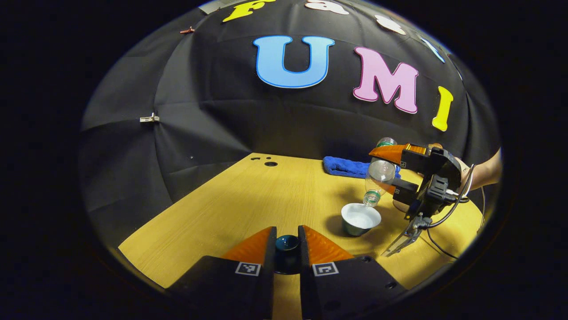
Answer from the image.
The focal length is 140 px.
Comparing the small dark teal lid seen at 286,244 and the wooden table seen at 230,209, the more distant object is the wooden table.
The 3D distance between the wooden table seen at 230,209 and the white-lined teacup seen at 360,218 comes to 0.264 m.
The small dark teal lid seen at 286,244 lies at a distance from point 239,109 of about 0.620 m.
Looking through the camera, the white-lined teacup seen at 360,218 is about 0.221 m away.
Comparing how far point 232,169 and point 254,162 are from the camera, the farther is point 254,162.
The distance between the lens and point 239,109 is 0.572 m.
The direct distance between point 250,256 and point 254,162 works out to 0.537 m.
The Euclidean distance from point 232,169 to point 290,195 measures 0.270 m.
